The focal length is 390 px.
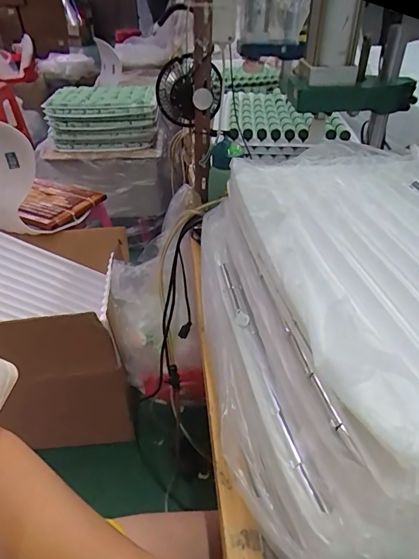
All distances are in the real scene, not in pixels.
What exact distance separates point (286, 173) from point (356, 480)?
39.0 cm

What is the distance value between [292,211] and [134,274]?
1.539 ft

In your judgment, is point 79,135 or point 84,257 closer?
point 84,257

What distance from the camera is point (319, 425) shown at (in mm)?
302

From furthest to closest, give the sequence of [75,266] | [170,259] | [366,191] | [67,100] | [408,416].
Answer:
[67,100] → [75,266] → [170,259] → [366,191] → [408,416]

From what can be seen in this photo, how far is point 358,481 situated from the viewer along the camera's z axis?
261 millimetres

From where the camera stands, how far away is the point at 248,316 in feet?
1.43

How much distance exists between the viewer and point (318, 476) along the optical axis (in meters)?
0.29

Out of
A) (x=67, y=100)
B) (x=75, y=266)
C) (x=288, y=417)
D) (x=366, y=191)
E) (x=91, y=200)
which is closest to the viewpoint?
(x=288, y=417)

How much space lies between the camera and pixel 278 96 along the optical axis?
41.50 inches

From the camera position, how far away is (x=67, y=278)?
1.12 m

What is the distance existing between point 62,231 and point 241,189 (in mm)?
900

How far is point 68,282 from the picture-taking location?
3.627 ft

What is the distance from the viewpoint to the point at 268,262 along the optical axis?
14.54 inches

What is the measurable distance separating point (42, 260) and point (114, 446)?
0.56m

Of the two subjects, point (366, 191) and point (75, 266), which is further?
point (75, 266)

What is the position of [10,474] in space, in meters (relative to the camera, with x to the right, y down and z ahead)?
(-0.166, 0.162, 0.328)

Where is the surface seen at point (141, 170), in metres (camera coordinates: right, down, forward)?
(-0.287, -0.464, 1.673)

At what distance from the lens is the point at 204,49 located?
0.67 m

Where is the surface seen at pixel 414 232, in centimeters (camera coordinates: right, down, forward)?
(21.2, -4.9, 40.8)

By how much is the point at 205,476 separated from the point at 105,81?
2.12m

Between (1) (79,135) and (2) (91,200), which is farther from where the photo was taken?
(1) (79,135)

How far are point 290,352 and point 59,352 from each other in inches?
27.97
